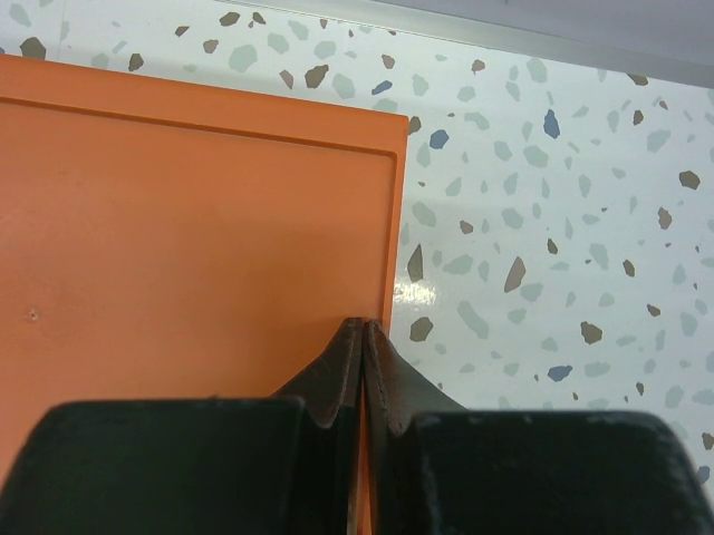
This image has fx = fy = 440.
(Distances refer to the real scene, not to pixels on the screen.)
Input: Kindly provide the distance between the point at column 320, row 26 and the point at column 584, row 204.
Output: Approx. 0.231 m
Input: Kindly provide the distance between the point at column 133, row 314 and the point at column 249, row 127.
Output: Approx. 0.072 m
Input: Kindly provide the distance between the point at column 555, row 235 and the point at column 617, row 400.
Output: Approx. 0.133 m
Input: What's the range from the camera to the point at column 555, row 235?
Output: Approx. 0.324 m
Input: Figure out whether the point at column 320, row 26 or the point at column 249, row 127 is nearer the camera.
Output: The point at column 249, row 127
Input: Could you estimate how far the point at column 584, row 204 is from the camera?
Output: Approx. 0.328 m
